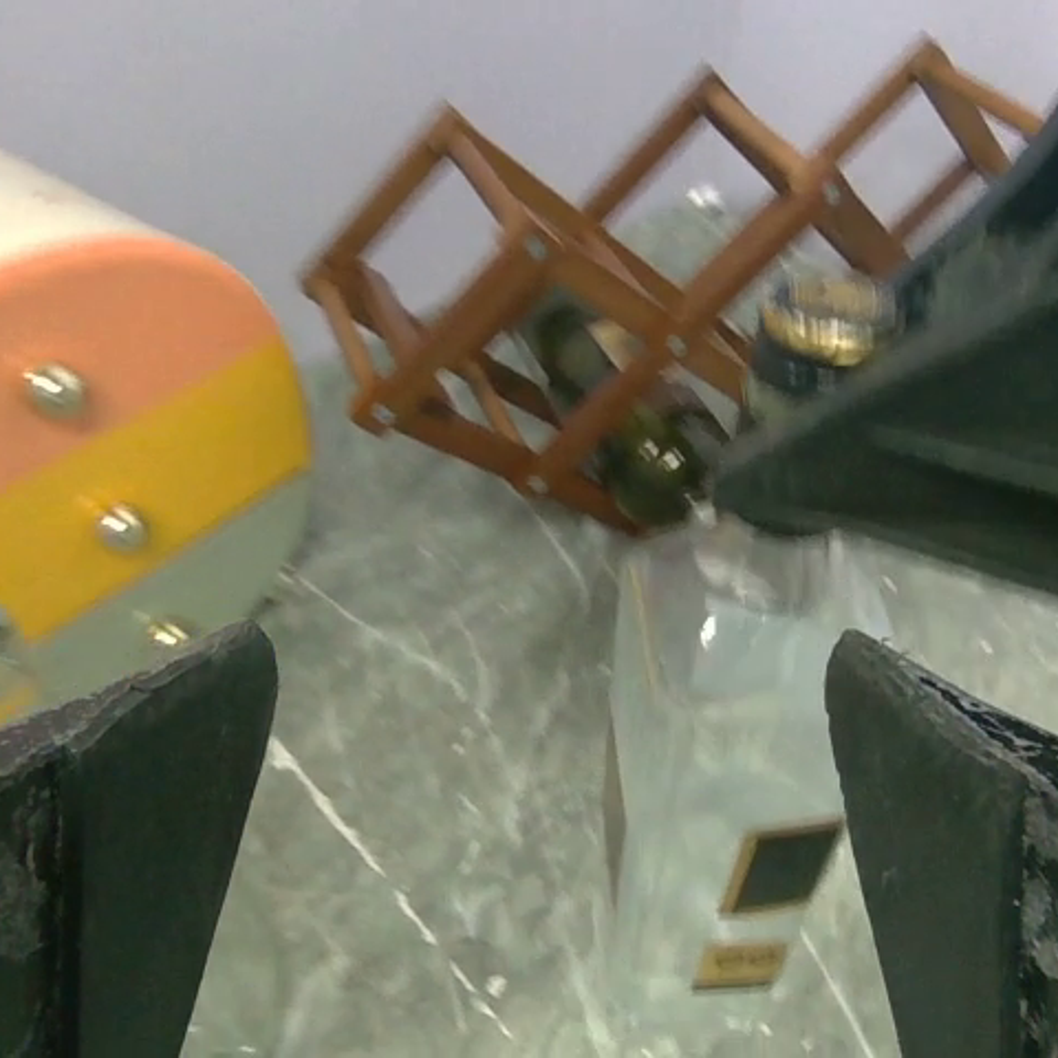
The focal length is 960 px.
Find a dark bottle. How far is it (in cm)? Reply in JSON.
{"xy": [655, 452], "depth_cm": 51.7}
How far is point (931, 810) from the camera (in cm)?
10.3
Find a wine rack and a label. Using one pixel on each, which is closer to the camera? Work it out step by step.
Wine rack: at (558, 254), depth: about 43.2 cm
Label: at (741, 968), depth: about 31.0 cm
Comparison: 31.0 < 43.2
Answer: label
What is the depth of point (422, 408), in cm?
45.6
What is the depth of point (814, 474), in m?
0.189
